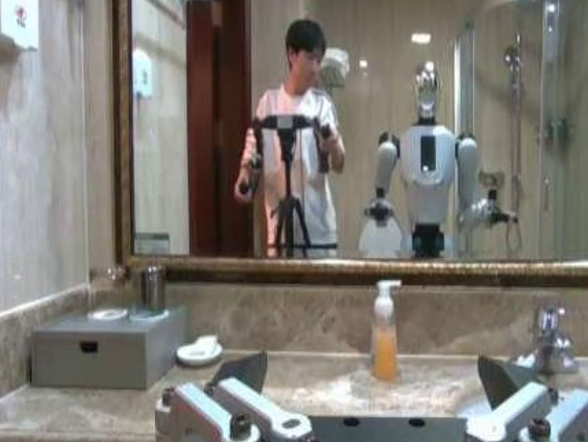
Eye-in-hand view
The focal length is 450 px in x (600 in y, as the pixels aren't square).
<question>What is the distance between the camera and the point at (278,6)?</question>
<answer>259.2 centimetres.</answer>
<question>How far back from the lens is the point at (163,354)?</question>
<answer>104.7 centimetres.</answer>
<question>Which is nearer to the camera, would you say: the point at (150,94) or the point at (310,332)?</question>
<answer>The point at (310,332).</answer>
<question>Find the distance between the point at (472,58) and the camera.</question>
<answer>333.0 centimetres.</answer>
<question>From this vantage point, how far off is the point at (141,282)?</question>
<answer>109.8 centimetres.</answer>
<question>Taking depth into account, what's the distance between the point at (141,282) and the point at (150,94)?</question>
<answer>55.7 centimetres.</answer>
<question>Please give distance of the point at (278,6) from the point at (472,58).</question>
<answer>166.1 centimetres.</answer>
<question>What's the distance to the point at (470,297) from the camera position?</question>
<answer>104.9 centimetres.</answer>
